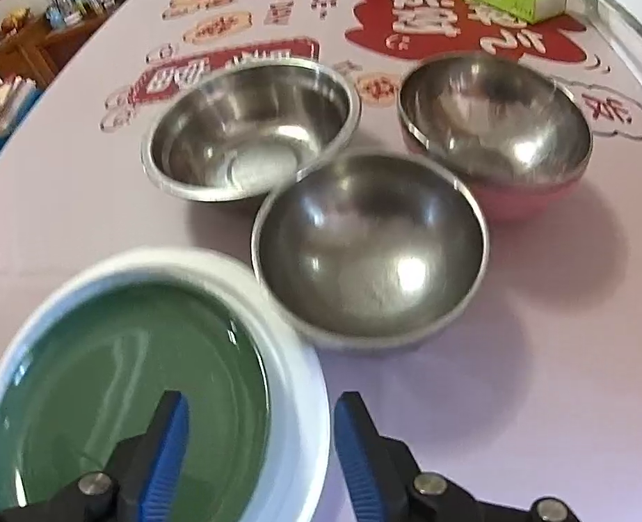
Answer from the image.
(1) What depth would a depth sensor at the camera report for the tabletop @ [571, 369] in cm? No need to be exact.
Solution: 20 centimeters
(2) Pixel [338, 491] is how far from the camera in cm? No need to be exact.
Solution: 18 centimeters
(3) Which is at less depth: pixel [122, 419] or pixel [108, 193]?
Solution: pixel [122, 419]
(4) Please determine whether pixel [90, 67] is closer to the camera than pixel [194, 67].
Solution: no
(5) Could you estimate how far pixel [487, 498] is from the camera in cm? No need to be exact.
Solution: 17 centimeters
